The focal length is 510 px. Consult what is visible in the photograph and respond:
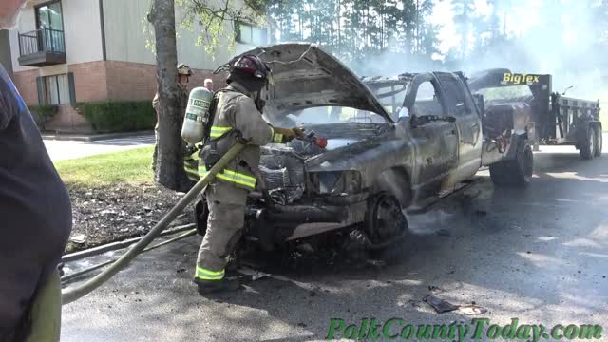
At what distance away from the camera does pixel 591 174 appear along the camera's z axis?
31.6 ft

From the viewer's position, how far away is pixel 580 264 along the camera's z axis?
4605 millimetres

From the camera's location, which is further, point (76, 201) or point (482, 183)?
point (482, 183)

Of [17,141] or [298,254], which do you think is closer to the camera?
[17,141]

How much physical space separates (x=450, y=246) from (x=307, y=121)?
2.30 m

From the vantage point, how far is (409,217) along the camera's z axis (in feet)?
21.7

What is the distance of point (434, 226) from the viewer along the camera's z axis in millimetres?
6238

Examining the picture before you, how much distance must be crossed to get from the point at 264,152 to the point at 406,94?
6.28 ft

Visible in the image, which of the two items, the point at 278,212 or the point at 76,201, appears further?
the point at 76,201

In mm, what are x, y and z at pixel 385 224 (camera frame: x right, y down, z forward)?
(780, 515, 4906)

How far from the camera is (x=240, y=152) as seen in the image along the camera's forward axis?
4.04 metres

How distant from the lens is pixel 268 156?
15.8 ft

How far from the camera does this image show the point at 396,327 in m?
3.47

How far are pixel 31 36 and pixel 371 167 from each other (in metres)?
23.3

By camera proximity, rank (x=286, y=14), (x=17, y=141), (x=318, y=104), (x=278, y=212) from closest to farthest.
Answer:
(x=17, y=141) < (x=278, y=212) < (x=318, y=104) < (x=286, y=14)

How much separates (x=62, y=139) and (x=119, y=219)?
14940 millimetres

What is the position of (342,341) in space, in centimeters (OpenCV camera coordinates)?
(25, 110, 329)

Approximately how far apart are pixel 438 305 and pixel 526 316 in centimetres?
60

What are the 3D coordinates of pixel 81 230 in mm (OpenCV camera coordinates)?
(-2567, 684, 5887)

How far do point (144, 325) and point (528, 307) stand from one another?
276 centimetres

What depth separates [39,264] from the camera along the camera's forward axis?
1312 millimetres

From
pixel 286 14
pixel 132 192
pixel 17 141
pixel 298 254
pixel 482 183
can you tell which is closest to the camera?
pixel 17 141

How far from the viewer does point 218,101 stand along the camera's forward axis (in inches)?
167
